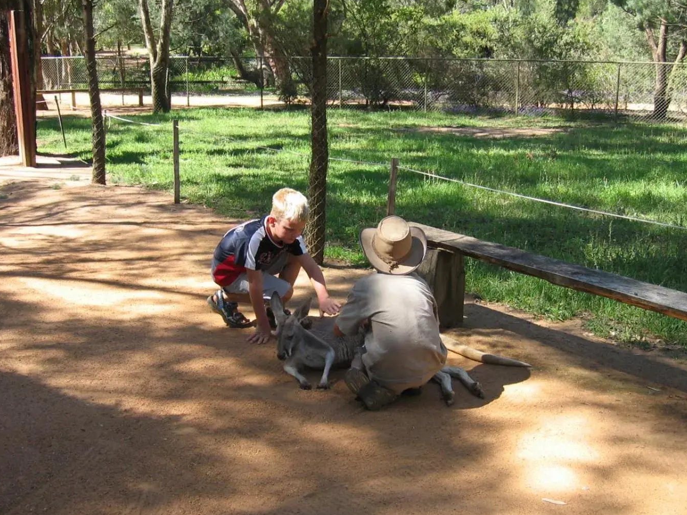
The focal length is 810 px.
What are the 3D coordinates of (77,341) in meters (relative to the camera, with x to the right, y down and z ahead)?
(-1.80, 0.57, 5.49)

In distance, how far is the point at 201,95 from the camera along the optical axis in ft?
103

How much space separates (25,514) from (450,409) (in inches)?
87.7

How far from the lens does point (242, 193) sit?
416 inches

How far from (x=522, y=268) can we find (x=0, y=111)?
37.9ft

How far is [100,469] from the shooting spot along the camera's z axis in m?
3.83

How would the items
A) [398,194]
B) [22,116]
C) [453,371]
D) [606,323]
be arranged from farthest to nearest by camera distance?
[22,116], [398,194], [606,323], [453,371]

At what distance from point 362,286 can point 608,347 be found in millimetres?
2038

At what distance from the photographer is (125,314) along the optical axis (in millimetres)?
6079

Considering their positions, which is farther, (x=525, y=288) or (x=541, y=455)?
(x=525, y=288)

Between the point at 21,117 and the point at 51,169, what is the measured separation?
1052 mm

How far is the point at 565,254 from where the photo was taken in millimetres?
7691

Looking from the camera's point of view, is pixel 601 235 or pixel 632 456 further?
pixel 601 235

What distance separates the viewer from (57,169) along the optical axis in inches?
512

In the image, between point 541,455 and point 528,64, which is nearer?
point 541,455

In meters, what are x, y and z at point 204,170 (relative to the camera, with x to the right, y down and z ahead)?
(-2.13, -1.34, 12.44)

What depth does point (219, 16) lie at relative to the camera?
37.2 m

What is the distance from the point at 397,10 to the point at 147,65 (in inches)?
543

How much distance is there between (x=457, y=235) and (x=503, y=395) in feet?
5.68

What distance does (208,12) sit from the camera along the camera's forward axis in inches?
1447

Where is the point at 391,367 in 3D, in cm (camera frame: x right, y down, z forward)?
(26, 60, 440)

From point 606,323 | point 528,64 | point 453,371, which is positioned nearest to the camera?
point 453,371

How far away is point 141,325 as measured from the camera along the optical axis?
584 centimetres
